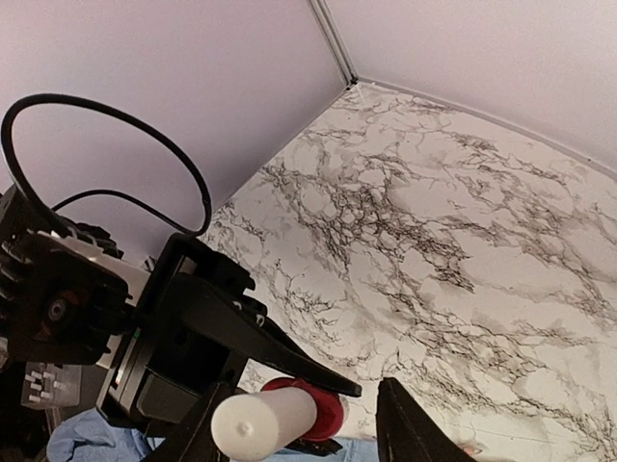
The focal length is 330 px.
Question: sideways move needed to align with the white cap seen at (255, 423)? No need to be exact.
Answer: 0.01m to the left.

